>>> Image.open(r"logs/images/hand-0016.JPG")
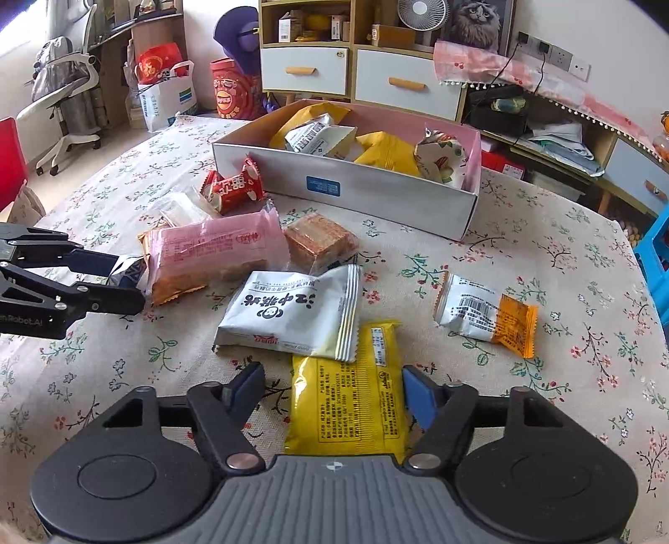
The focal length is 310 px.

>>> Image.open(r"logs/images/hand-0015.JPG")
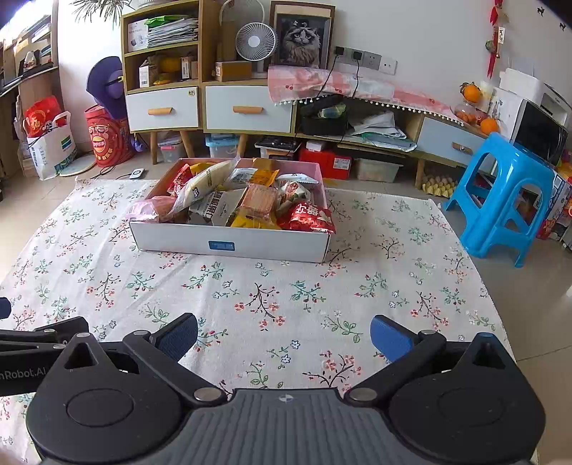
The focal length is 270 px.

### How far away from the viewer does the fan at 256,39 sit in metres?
about 0.84 metres

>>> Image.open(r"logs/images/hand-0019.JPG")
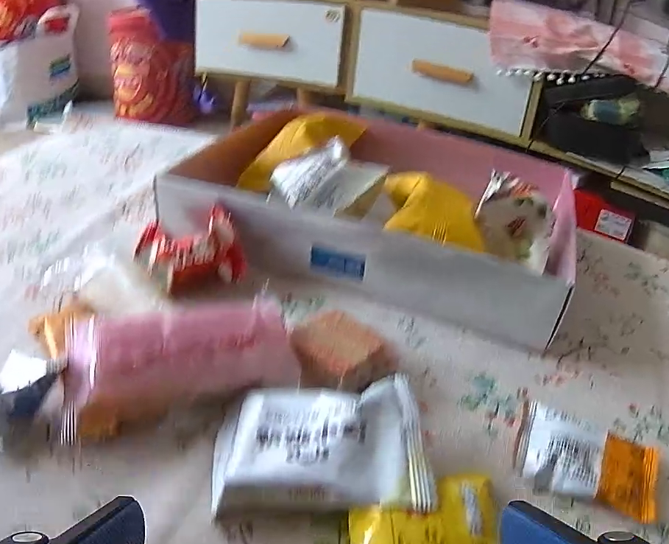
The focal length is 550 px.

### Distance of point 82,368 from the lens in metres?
about 0.21 metres

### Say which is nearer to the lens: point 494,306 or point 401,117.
point 494,306

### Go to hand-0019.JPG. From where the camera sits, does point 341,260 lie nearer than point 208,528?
no

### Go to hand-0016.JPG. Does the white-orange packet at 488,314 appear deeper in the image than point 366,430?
yes

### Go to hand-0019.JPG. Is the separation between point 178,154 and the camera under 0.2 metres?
no

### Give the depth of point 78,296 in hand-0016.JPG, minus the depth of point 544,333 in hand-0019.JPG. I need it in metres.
-0.15 metres

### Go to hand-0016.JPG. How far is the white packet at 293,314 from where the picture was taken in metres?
about 0.16 metres

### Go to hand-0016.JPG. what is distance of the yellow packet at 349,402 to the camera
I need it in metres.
about 0.13 metres

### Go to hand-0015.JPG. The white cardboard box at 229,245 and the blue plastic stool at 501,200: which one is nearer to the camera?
the white cardboard box

